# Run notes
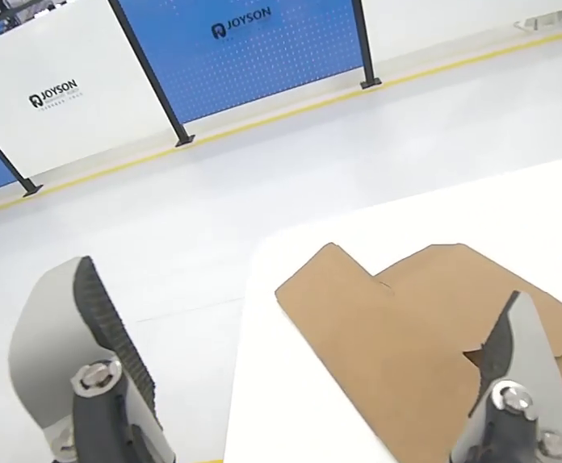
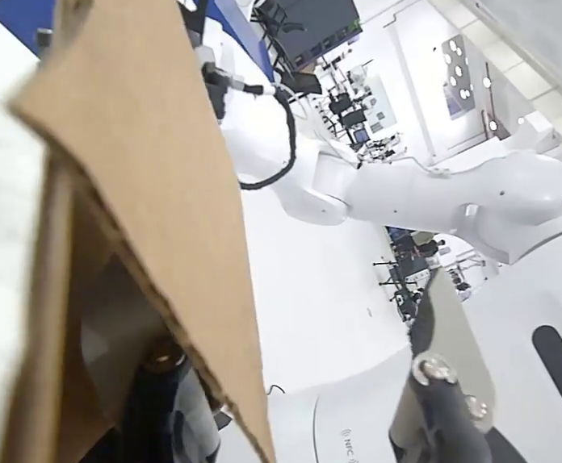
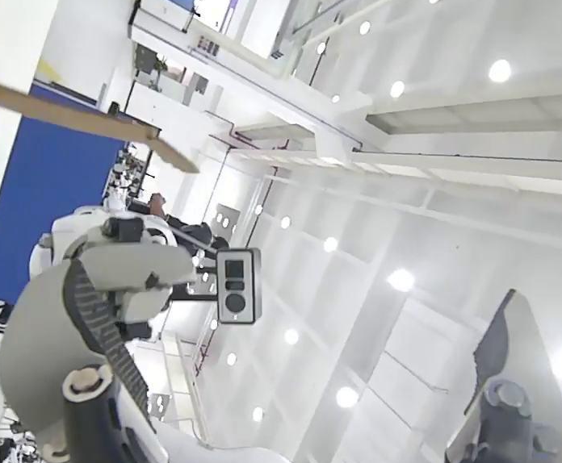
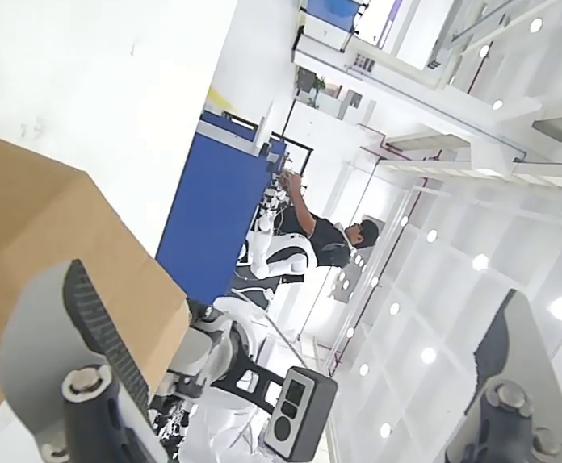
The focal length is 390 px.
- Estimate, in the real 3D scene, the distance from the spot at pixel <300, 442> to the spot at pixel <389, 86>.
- 820 centimeters.
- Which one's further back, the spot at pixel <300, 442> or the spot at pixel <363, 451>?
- The spot at pixel <363, 451>.
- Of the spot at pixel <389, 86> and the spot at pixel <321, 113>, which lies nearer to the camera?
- The spot at pixel <389, 86>.
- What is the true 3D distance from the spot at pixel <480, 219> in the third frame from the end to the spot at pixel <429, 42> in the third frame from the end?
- 755 centimeters.
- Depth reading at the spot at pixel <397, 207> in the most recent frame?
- 944 centimeters.
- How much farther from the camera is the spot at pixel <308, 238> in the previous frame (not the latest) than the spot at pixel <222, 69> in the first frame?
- 752 centimeters.
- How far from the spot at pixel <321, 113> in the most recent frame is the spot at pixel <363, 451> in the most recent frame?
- 808 centimeters.
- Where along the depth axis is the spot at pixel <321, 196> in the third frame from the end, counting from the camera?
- 61 centimeters.
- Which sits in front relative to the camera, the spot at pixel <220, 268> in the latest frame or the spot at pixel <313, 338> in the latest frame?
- The spot at pixel <220, 268> in the latest frame.
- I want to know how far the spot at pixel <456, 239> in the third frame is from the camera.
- 879 centimeters.
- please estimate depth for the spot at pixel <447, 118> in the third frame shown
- 803 centimeters.
